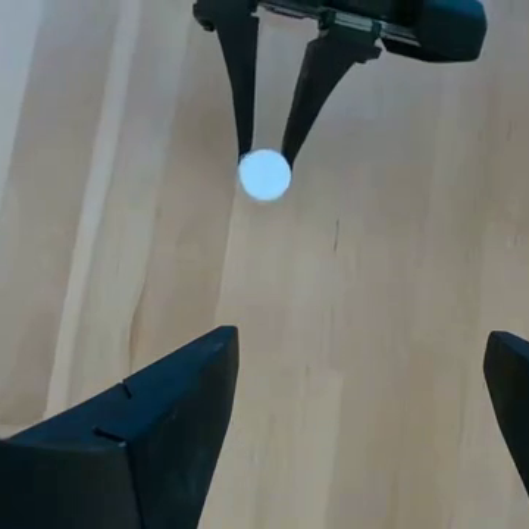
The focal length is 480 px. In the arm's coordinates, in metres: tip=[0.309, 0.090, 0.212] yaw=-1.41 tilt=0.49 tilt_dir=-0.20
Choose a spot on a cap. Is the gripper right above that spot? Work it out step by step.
Cap: at (265, 175)
Where the gripper would land: (275, 331)
Gap right in the picture ≈ -0.015 m
Gap up in the picture ≈ 0.083 m
Picture right, in the arm's axes = (cos(yaw), sin(yaw)) = (cos(-1.41), sin(-1.41)) = (0.160, -0.987)
Picture up, in the arm's axes = (-sin(yaw), cos(yaw)) = (0.987, 0.160)
Move = gap right × picture right + gap up × picture up = -0.015 × (0.160, -0.987) + 0.083 × (0.987, 0.160) = (0.080, 0.028) m
Target = tip + move = (0.309, 0.090) + (0.080, 0.028) = (0.389, 0.118) m
Distance to move = √(0.080² + 0.028²) = 0.085 m
Lined up (within 0.02 m)? 0.085 ≥ 0.02, so no
